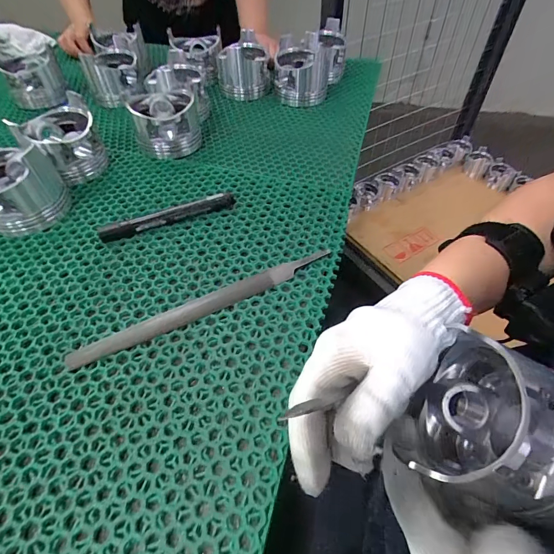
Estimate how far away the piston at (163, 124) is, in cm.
46.0
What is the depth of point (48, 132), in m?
0.381
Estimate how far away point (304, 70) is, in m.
0.517
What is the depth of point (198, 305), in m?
0.300
